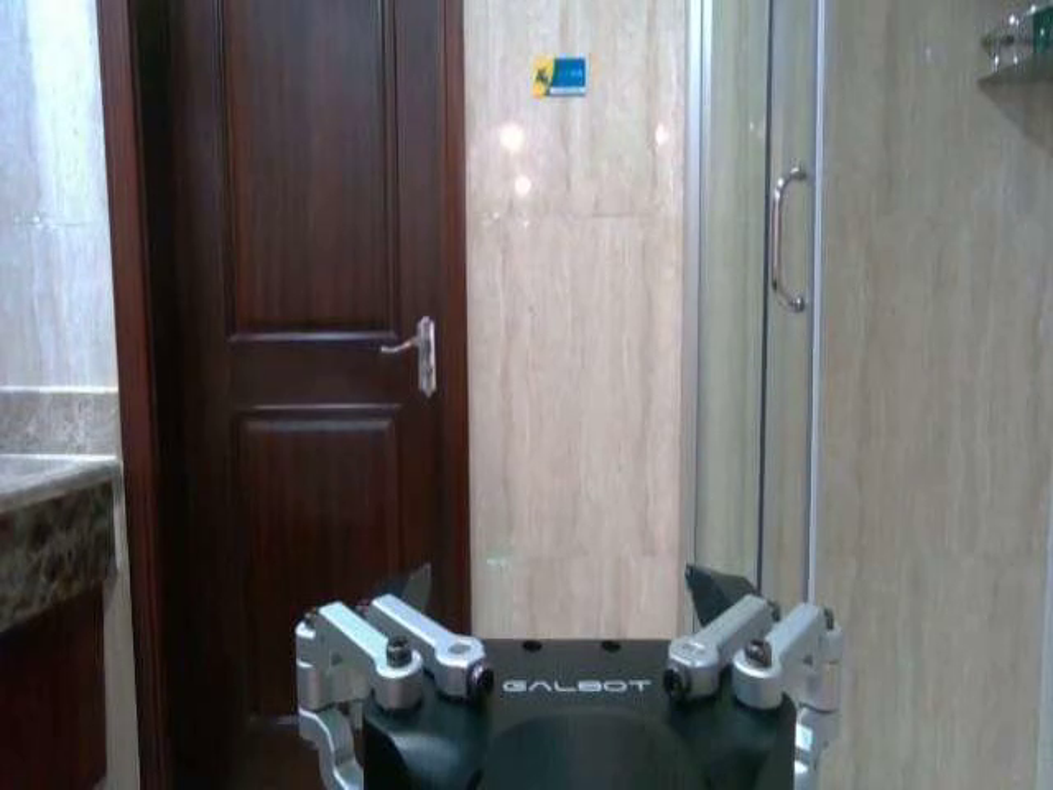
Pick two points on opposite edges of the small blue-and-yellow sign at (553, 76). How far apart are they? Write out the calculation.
True span: about 12.4 cm
Endpoints: (533, 76), (586, 76)
Span in pixels = 586 - 533 = 53 px
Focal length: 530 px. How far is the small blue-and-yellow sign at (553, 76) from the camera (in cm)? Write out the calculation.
Distance = focal length * true span / span in pixels = 530 * 12.4 / 53 = 124.0 cm
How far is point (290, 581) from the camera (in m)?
1.402
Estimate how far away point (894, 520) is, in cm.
130.4
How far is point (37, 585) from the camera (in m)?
1.080
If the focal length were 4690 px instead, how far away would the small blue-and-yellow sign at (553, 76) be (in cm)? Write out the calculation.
Distance = focal length * true span / span in pixels = 4690 * 12.4 / 53 = 1097.3 cm
